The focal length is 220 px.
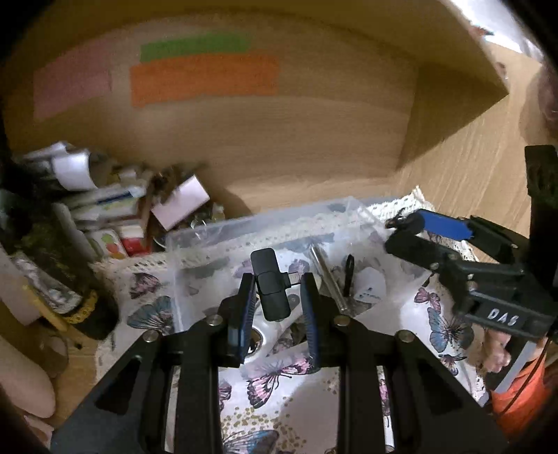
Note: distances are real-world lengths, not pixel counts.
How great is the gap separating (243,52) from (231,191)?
8.69 inches

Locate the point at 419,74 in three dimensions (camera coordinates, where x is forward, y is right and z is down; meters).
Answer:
(0.302, 0.304, -0.327)

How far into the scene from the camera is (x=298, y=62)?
0.246 metres

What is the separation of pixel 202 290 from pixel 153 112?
9.57 inches

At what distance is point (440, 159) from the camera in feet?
1.084

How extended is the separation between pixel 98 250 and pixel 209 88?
0.246 metres

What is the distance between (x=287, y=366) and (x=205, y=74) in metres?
0.357

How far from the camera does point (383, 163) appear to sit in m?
0.435

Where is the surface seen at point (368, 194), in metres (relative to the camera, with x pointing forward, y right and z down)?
(0.477, 0.211, -0.074)

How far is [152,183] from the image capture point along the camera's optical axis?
0.227 m

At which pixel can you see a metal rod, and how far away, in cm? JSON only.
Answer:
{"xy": [328, 276], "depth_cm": 26.0}

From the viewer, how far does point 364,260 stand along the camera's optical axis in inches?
12.05

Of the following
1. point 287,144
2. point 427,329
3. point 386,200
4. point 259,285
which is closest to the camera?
point 259,285

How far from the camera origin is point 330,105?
0.309m

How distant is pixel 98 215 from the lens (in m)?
0.159

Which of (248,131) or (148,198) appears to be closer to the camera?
(148,198)

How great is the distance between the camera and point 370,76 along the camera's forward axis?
0.289 m

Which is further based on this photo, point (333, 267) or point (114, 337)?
point (333, 267)

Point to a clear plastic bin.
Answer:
(209,232)
